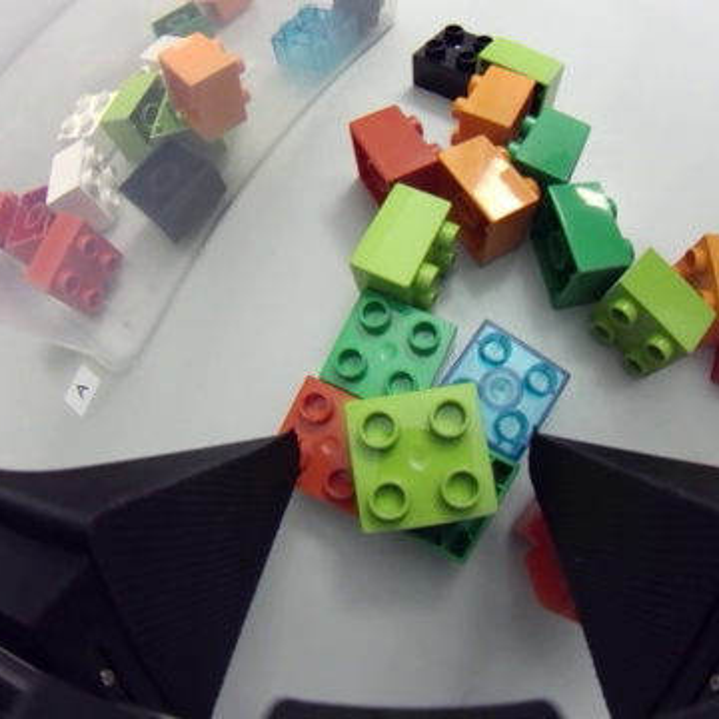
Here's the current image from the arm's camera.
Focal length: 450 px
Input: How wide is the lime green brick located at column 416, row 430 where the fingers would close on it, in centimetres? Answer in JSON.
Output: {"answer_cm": 3.0}
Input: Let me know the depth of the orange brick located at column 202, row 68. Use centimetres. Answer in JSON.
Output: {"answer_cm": 11.2}
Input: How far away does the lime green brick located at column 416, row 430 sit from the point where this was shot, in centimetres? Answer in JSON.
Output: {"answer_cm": 10.1}
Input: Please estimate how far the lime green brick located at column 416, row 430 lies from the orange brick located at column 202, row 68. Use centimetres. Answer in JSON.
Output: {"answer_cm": 12.2}
